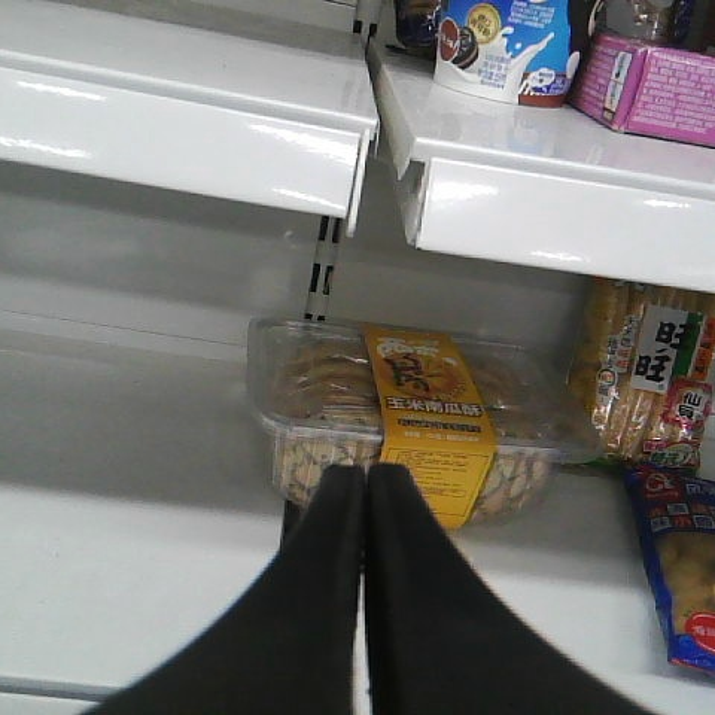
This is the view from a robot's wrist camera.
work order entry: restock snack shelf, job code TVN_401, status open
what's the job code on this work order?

TVN_401

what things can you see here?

white shelves, packaged snacks, a clear plastic box, a pink box, dark gripper fingers

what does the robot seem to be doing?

probably reaching for a snack on a shelf

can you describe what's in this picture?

a gripper's dark fingers point at white store-style shelves holding a few packaged snacks, including a clear plastic box with a yellow-orange band.

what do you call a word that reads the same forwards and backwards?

a palindrome

